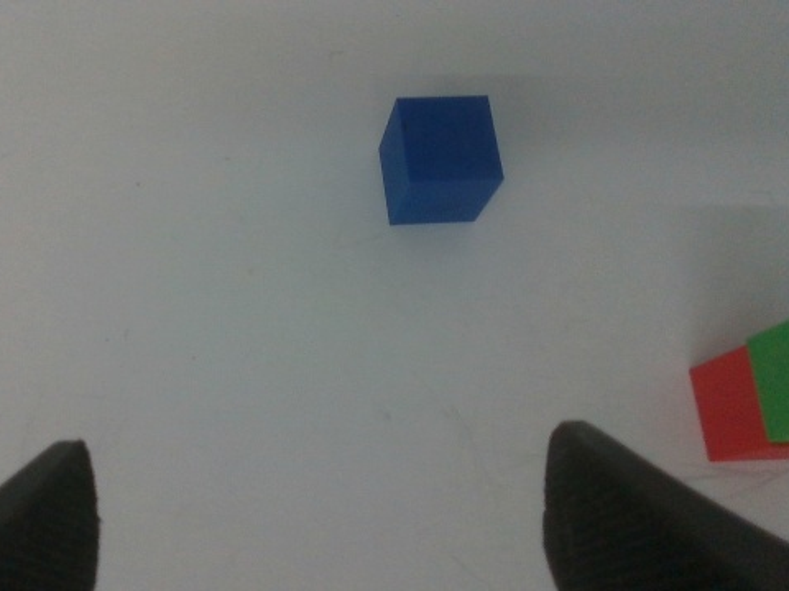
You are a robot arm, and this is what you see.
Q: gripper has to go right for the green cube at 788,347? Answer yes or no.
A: Yes
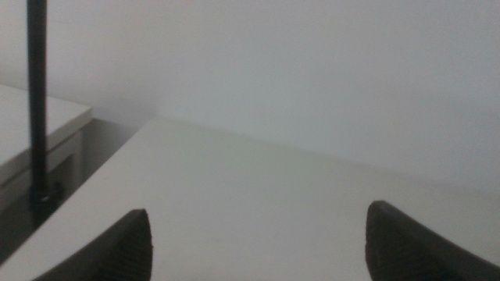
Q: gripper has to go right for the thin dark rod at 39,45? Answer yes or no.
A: No
